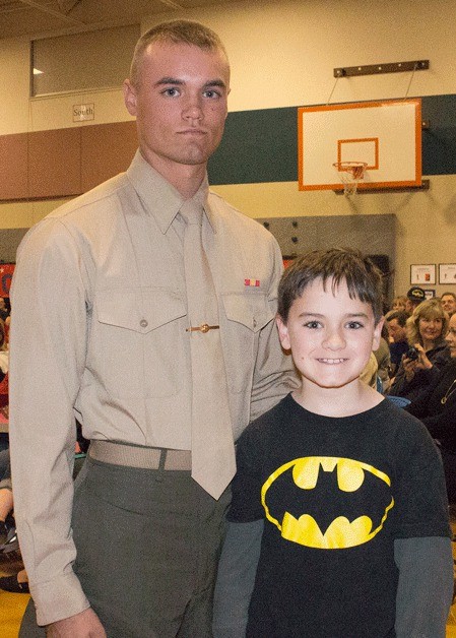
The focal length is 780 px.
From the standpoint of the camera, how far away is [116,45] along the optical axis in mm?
14398

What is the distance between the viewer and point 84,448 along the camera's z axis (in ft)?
14.0

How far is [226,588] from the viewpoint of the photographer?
5.82ft

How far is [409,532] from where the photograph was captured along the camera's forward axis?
5.40 ft

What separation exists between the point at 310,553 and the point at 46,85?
14830 millimetres

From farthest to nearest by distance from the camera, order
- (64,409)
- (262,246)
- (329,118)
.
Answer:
1. (329,118)
2. (262,246)
3. (64,409)

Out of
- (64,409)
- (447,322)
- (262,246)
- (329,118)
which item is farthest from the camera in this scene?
(329,118)

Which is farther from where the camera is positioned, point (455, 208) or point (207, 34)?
point (455, 208)

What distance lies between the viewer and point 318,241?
1286 centimetres

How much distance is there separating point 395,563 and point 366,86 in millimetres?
11724

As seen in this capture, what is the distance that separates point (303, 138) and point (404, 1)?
2.63 meters

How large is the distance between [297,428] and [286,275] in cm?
37

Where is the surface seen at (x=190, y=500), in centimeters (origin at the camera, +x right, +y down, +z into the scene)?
(-9, 43, 183)

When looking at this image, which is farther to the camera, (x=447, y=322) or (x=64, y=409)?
(x=447, y=322)

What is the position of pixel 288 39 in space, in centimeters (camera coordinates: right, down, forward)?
(101, -466, 1302)

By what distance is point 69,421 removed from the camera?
175cm

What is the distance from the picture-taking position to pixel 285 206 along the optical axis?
13258mm

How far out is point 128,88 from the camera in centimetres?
210

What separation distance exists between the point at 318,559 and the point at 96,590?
52 cm

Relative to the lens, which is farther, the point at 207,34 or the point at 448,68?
the point at 448,68

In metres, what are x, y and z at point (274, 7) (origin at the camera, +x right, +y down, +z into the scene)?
(0.78, -5.19, 13.05)

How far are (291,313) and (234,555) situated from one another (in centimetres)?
57

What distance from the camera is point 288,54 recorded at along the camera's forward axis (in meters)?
13.1
